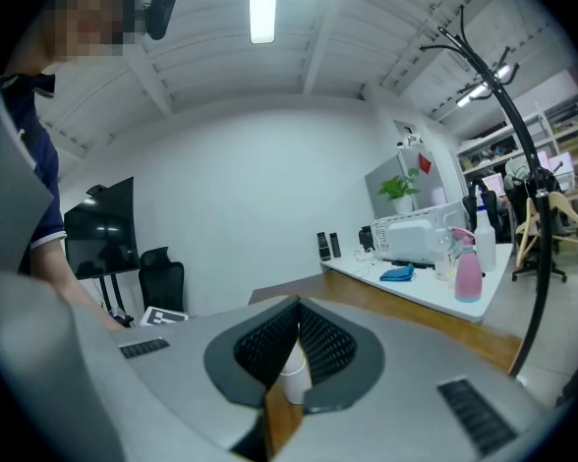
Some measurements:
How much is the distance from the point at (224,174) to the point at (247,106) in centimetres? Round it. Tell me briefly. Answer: Roughly 85 cm in a straight line.
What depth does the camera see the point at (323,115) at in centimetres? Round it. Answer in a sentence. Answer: That's 138 cm.
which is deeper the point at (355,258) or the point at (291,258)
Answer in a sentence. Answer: The point at (291,258) is further.
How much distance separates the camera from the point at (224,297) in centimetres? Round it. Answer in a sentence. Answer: Its depth is about 117 cm.
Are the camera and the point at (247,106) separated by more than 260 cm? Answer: no
